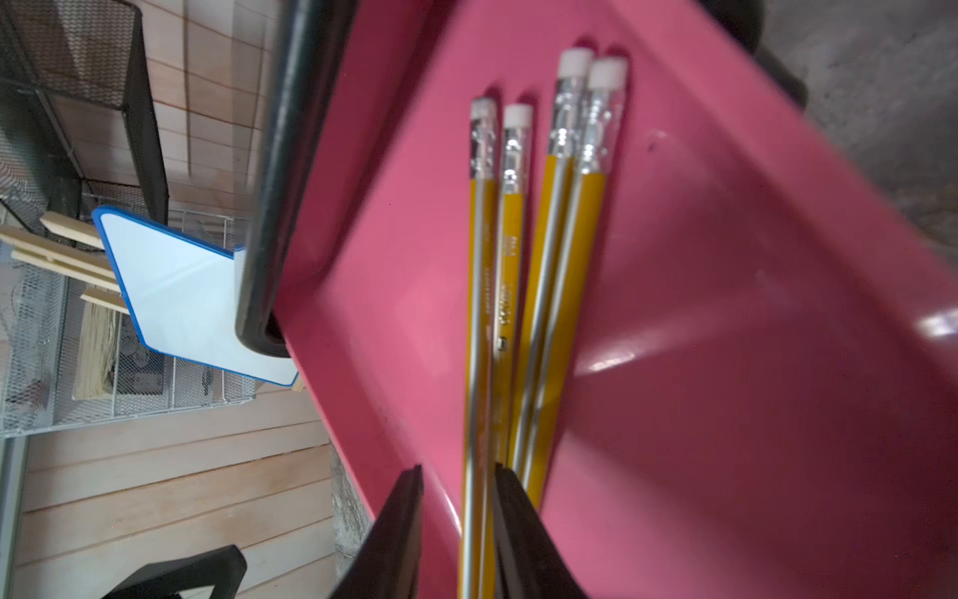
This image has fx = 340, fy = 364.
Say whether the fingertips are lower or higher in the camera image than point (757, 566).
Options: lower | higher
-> higher
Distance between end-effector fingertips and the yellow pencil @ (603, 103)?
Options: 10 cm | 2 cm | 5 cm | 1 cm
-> 10 cm
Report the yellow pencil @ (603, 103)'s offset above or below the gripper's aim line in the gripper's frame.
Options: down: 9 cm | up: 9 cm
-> up: 9 cm
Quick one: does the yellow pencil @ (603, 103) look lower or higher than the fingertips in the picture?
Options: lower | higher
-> higher
